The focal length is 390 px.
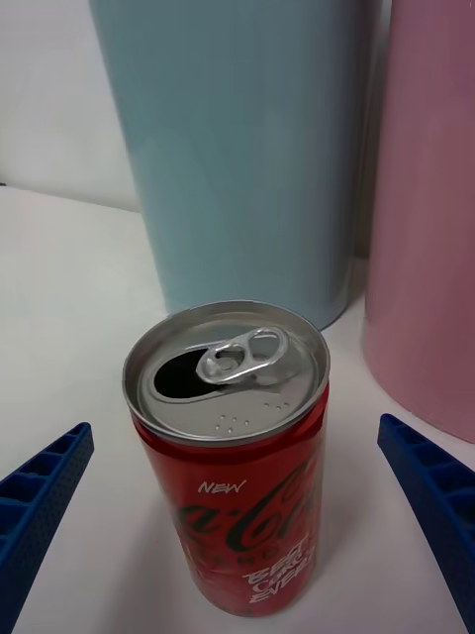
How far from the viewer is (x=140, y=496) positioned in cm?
18.2

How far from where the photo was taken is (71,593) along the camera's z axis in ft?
0.494

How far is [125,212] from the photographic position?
1.685ft

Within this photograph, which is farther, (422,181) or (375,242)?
(375,242)

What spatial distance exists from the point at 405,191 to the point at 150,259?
10.79 inches

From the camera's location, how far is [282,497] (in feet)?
0.309

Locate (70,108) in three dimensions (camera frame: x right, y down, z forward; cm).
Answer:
(-20.4, -26.5, 48.2)

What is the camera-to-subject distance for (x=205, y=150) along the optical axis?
193 mm

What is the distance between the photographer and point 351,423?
20.5 cm

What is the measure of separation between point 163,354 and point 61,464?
4.9cm

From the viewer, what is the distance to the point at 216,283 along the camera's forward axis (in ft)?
0.791

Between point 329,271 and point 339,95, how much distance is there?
100 millimetres

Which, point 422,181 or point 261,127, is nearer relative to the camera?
point 422,181

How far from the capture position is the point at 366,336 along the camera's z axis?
9.19 inches

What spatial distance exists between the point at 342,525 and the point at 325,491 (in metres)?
0.016

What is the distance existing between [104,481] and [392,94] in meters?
0.216

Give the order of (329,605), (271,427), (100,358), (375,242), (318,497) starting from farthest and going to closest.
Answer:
(100,358), (375,242), (329,605), (318,497), (271,427)

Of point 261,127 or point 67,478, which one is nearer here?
point 67,478

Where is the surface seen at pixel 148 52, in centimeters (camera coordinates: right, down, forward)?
(-3.8, -12.1, 17.4)

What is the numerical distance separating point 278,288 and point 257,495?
163mm

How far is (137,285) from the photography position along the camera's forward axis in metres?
0.347

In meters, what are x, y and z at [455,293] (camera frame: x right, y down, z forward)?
(0.092, -0.011, 0.160)

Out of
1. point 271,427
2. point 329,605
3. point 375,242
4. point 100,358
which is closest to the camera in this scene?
point 271,427
